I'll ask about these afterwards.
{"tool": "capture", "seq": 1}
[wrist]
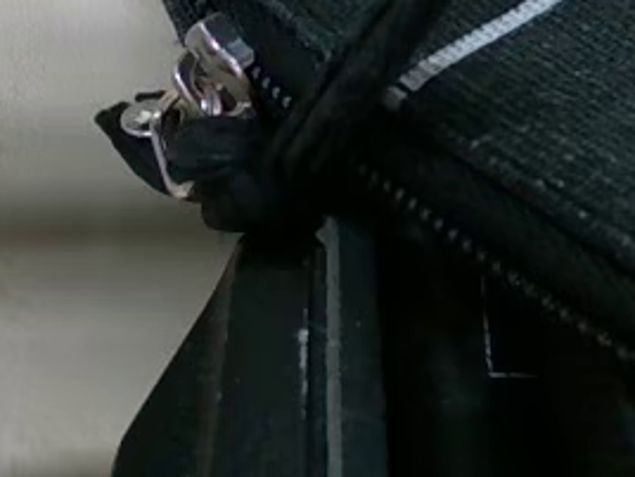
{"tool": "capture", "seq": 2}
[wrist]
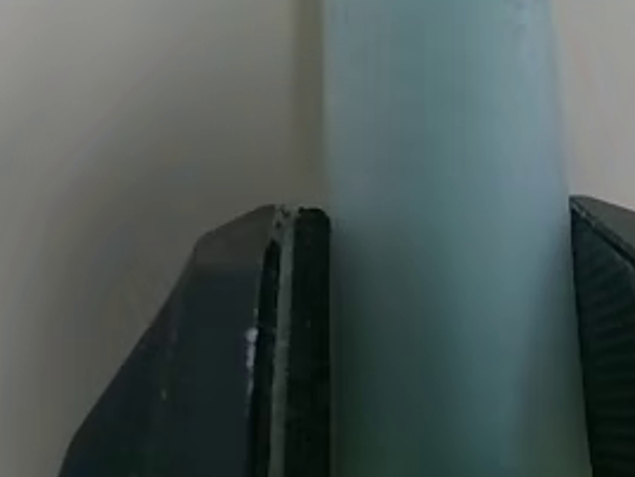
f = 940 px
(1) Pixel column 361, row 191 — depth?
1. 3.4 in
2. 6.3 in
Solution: 1
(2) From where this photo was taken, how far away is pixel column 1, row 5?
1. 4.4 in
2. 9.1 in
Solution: 1
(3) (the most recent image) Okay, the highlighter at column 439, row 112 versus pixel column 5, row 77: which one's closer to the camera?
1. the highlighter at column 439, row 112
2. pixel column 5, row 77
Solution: 1
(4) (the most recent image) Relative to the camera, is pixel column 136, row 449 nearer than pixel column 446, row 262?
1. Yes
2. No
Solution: 1
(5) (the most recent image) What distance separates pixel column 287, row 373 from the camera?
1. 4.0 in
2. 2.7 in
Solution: 2
